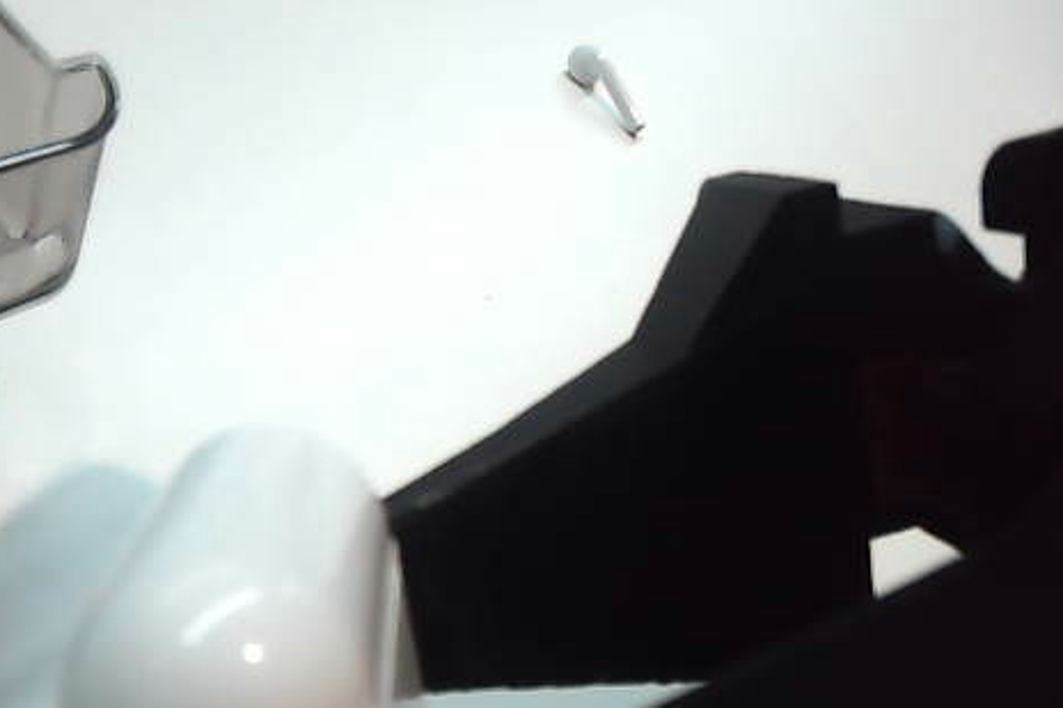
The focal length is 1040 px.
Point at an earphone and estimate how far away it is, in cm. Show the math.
Position in the image: (605, 90)
Endpoints: (571, 51), (644, 124)
Apparent span = √((644 - 571)² + (124 - 51)²) = 103 px
True span ≈ 4.2 cm
Depth = focal length · true span / apparent span = 1040 · 4.2 / 103 = 42.4 cm
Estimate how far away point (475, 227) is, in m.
0.343
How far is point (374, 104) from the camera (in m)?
0.359
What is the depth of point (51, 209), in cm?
17.6
